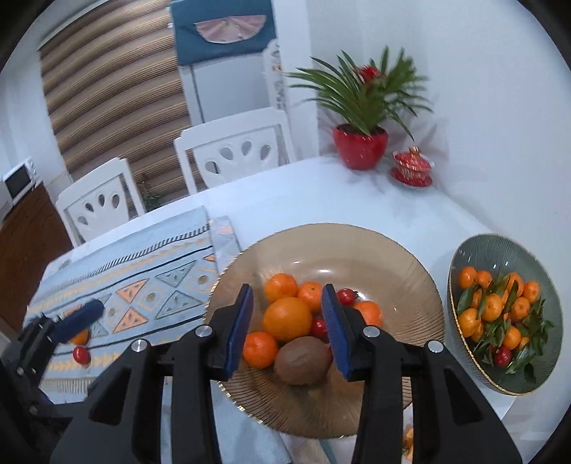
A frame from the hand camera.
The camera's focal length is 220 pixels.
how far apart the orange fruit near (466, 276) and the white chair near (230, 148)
27.1 in
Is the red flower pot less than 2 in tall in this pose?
no
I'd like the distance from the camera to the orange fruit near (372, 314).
9.1 in
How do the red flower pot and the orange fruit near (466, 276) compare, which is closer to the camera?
the orange fruit
